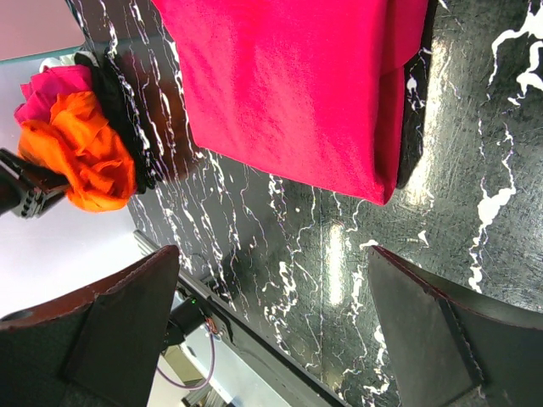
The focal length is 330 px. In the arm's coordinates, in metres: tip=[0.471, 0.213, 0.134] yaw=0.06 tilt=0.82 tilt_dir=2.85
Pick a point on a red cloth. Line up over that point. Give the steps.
Red cloth: pixel (293, 84)
Spot straight below the gripper: (386, 171)
Offset right in the picture ≈ -0.064 m
Offset up in the picture ≈ 0.045 m
Picture right, in the arm's axes = (cos(yaw), sin(yaw)) = (cos(0.06), sin(0.06)) = (0.998, 0.060)
Picture up, in the arm's axes = (-sin(yaw), cos(yaw)) = (-0.060, 0.998)
Move = offset right × picture right + offset up × picture up = -0.064 × (0.998, 0.060) + 0.045 × (-0.060, 0.998) = (-0.067, 0.041) m
Target = tip + move = (0.471, 0.213) + (-0.067, 0.041) = (0.404, 0.254) m
Length of the move = √((-0.067)² + 0.041²) = 0.079 m
Lined up before moving (within 0.02 m)? 0.079 ≥ 0.02, so no
